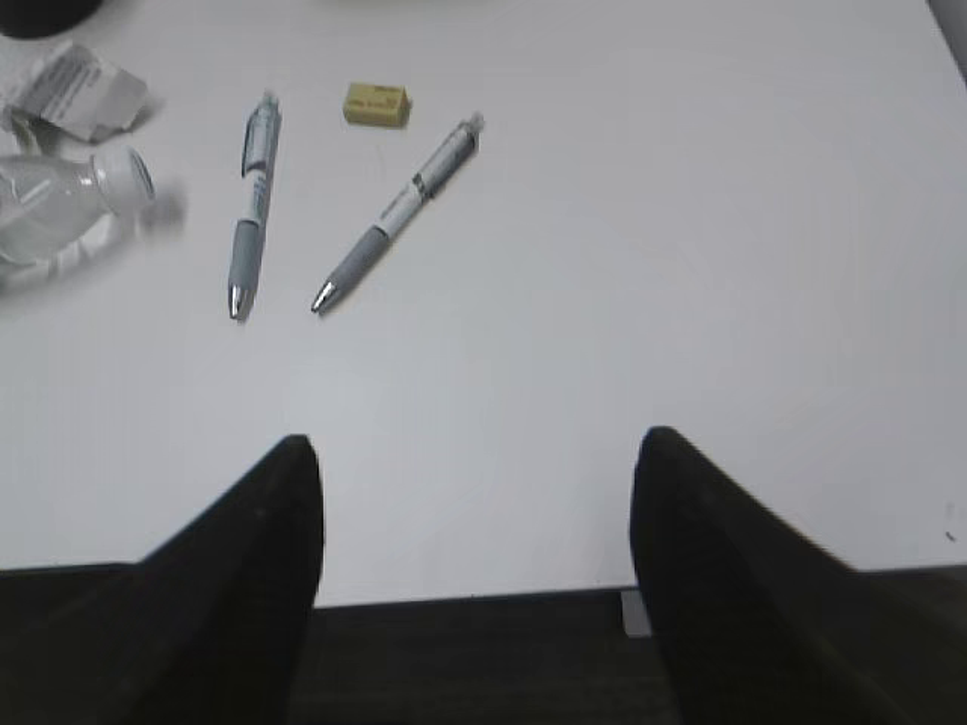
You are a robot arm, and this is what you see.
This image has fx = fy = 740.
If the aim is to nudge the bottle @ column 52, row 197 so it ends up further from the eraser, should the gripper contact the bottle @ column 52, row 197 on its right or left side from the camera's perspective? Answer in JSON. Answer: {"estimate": "right"}
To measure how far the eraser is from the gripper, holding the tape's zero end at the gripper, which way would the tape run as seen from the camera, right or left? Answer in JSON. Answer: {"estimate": "left"}
